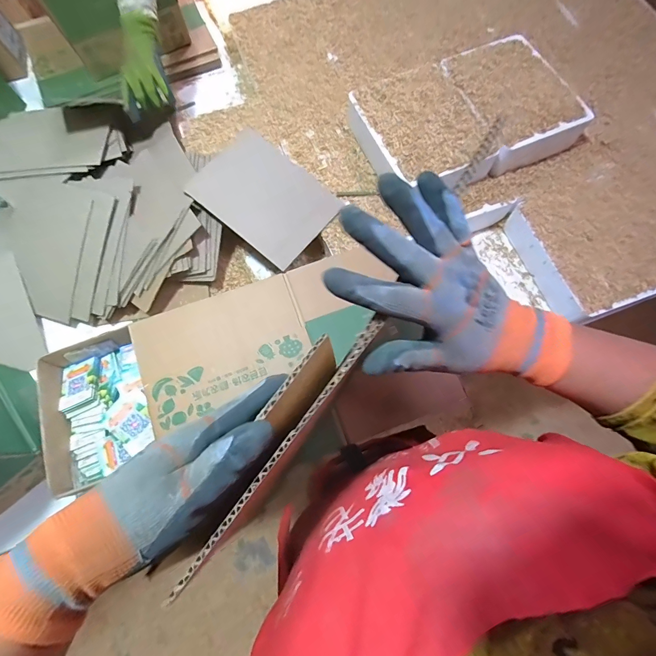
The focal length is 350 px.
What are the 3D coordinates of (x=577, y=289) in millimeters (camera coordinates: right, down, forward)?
(424, -65, 603)

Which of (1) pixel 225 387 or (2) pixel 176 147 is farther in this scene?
(2) pixel 176 147

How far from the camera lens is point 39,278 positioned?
0.667 meters

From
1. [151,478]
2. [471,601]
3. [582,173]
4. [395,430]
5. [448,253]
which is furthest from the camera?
[582,173]

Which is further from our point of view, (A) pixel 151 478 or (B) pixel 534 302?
(B) pixel 534 302

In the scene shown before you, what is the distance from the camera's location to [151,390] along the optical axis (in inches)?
19.79

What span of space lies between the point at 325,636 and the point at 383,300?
0.196 metres

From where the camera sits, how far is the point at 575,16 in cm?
84.5

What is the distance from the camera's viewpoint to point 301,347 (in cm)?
52.4

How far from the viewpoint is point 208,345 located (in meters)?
0.525

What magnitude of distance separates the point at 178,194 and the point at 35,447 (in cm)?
45.8

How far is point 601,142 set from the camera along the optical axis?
704mm

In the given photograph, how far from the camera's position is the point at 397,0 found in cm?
85.1

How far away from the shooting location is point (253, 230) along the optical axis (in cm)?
62.3

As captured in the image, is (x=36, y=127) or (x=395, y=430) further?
(x=36, y=127)

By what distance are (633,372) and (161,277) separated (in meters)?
0.657

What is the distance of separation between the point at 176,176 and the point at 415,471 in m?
0.622

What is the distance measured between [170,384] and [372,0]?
3.210 ft

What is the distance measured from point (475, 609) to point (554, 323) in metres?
0.206

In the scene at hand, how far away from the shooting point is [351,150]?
709mm

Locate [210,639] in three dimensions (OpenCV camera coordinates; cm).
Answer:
(-36.2, 96.0, 109.2)

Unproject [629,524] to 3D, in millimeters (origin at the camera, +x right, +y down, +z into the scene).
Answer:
(149, 97, 176)

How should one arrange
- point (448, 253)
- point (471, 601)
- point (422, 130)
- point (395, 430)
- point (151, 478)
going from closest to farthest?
point (471, 601), point (151, 478), point (448, 253), point (395, 430), point (422, 130)
